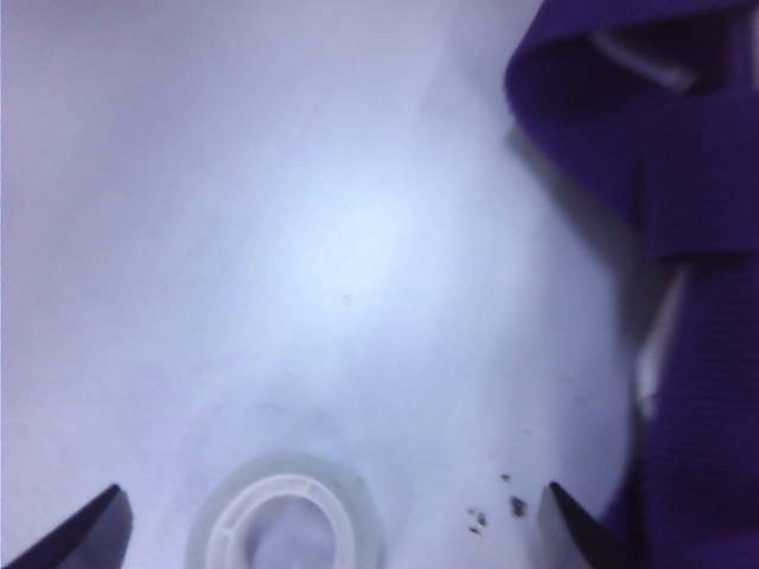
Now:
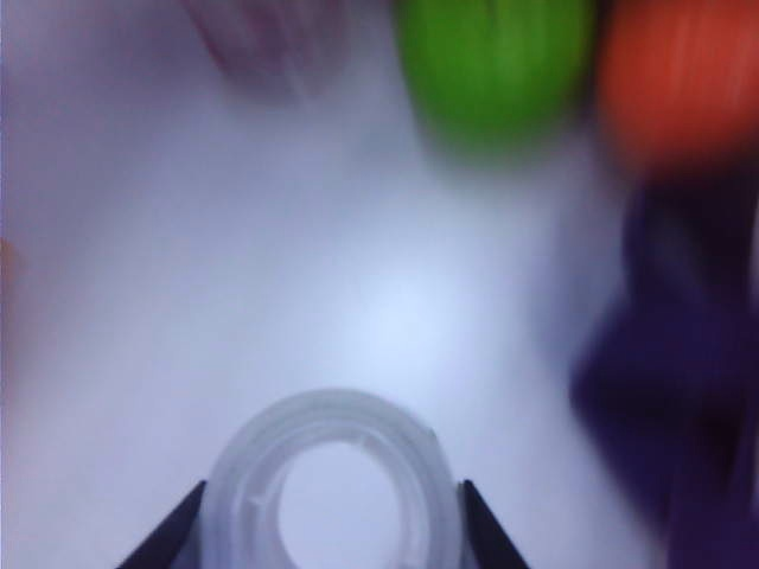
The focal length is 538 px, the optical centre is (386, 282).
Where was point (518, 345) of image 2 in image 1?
[437, 69]
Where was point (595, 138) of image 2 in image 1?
out of view
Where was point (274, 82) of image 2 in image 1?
out of view
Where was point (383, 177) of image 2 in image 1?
out of view
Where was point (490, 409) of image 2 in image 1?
[405, 147]
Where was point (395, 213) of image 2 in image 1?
out of view
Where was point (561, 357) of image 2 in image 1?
[491, 78]
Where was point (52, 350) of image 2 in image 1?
out of view
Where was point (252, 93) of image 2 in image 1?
out of view
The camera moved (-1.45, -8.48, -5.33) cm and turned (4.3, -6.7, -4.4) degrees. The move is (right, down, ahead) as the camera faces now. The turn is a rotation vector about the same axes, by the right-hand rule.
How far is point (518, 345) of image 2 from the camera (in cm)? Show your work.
In image 1: (437, 69)
Lens distortion: small
Corrected for the turn = (437, 69) rotated by (-4.3, 6.7, 4.4) degrees = (514, 118)
Shift in y = 118 - 345 = -227 px
Pixels from centre = 118 - 282 = -164 px
Depth = (focal length · move down - pixels from centre · move ahead) / shift = (538 · (-8.48) - (-164) · (-5.33)) / (-227) = (-4562.24 - 874.12) / (-227) = -5436.36 / (-227) = 23.9 cm
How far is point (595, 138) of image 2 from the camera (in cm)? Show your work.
In image 1: out of view, so can't triangulate
Depth ≈ 26.5 cm
